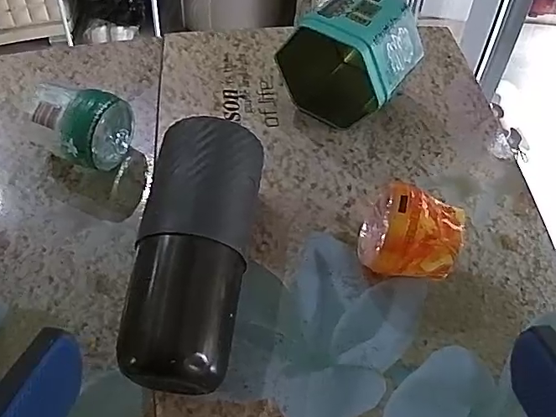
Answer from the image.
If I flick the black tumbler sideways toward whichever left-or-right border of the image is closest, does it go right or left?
Left
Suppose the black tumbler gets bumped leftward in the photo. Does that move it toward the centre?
No
